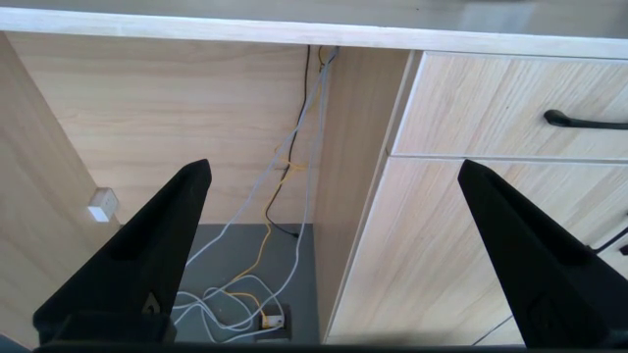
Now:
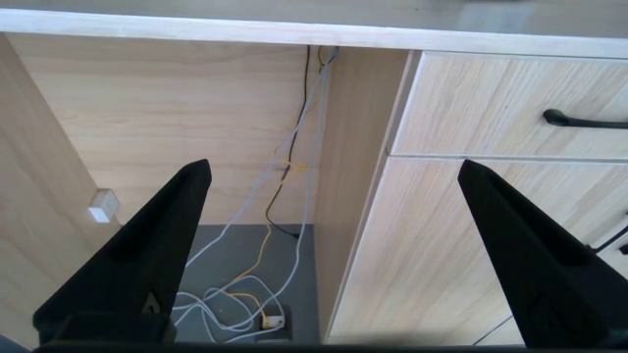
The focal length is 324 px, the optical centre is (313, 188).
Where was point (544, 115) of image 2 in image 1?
[545, 115]
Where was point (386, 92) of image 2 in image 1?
[386, 92]
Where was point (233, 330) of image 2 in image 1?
[232, 330]
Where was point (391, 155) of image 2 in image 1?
[391, 155]
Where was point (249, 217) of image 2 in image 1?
[249, 216]
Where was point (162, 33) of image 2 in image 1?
[161, 33]
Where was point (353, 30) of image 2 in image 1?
[354, 30]
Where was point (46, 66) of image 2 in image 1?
[45, 64]
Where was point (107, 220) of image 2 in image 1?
[106, 219]
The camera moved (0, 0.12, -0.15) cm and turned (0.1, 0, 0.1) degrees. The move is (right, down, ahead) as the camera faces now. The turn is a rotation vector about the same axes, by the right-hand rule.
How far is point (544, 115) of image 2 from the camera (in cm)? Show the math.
Same point in image 1: (545, 115)
Lens distortion: small
Corrected for the turn = (545, 115) rotated by (-0.1, 0, -0.1) degrees = (545, 115)
Shift in x = 545 - 544 = 1 px, too small to triangulate
Depth by eye ≈ 36.6 cm
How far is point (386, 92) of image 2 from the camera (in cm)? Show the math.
Same point in image 1: (386, 92)
Lens distortion: small
Corrected for the turn = (386, 92) rotated by (-0.1, 0, -0.1) degrees = (386, 92)
Shift in x = 386 - 386 = 0 px, too small to triangulate
Depth by eye ≈ 39.6 cm
